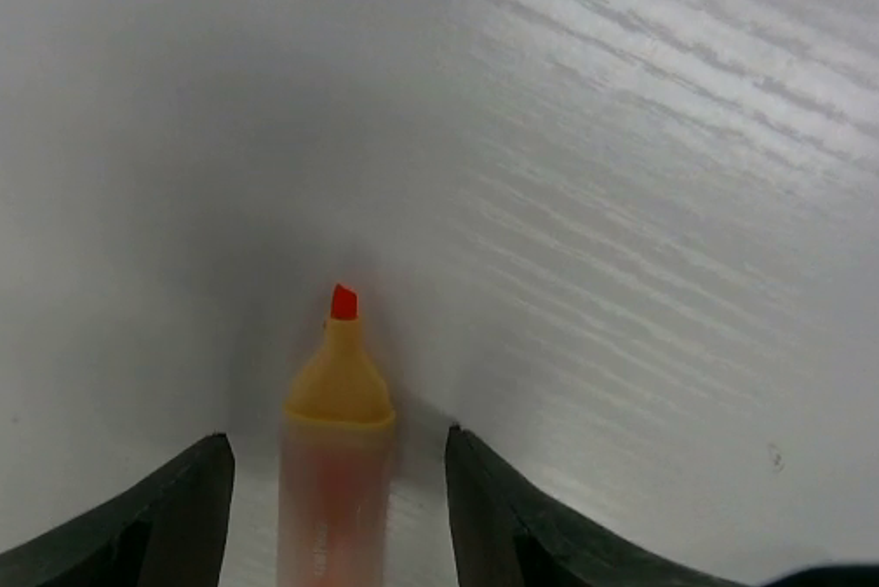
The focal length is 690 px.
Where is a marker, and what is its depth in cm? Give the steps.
Position in the image: (336, 429)
Opposite edges: (278, 494), (386, 503)
Size in pixels = √((386 - 278)² + (503 - 494)²) = 108 px
Physical size ≈ 2.3 cm
Depth = focal length · physical size / size in pixels = 690 · 2.3 / 108 = 14.7 cm
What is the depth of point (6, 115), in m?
0.136
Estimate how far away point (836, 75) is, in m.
0.121
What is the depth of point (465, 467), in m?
0.121
